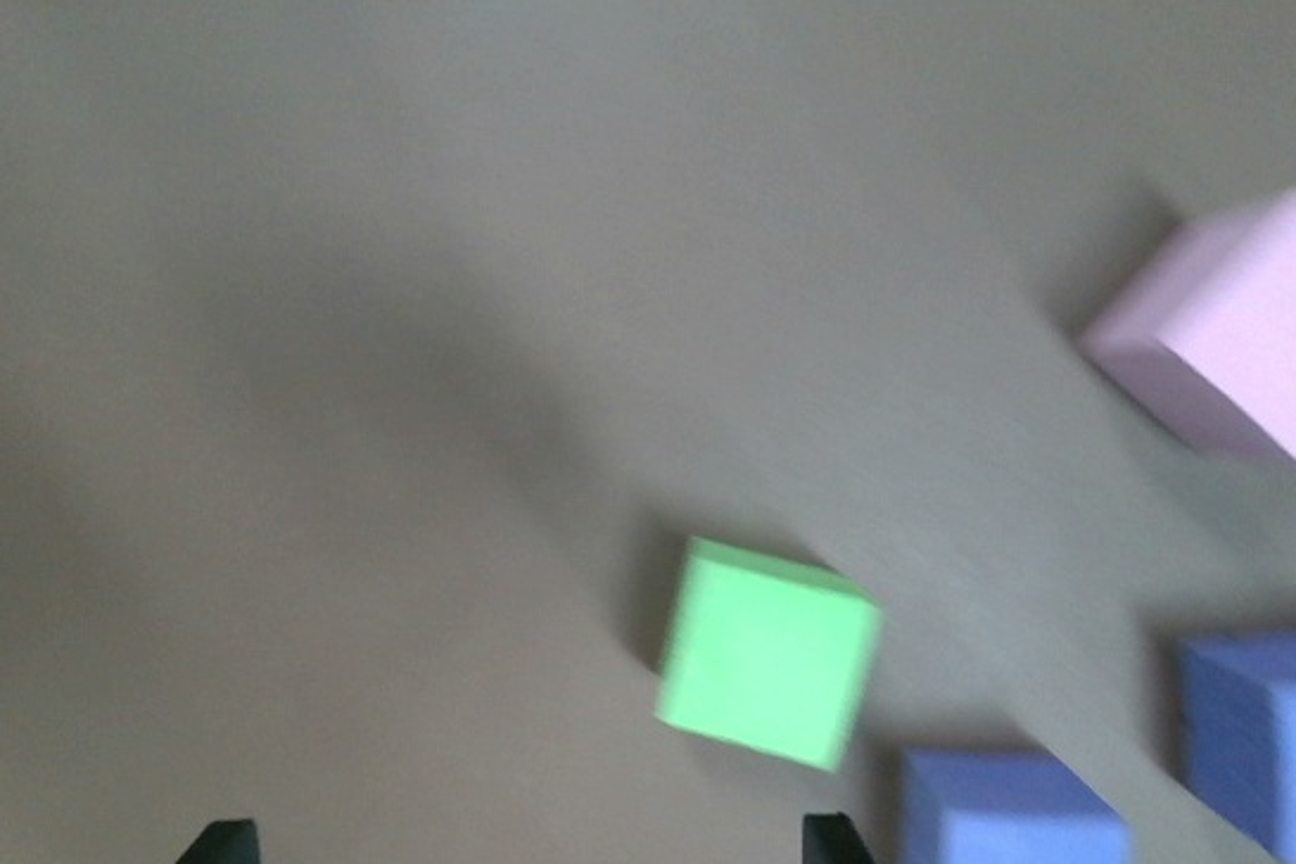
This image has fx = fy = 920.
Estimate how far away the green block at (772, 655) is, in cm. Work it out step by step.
Physical size ≈ 6.6 cm
Opposite edges: (671, 631), (865, 678)
Size in pixels = √((865 - 671)² + (678 - 631)²) = 200 px
Distance = focal length · physical size / size in pixels = 920 · 6.6 / 200 = 30.4 cm
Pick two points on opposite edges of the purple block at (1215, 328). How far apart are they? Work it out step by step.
Physical size ≈ 8.4 cm
Opposite edges: (1215, 217), (1215, 449)
Size in pixels = 449 - 217 = 232 px
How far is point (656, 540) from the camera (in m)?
0.37
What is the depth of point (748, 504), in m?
0.36
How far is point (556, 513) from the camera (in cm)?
36.9
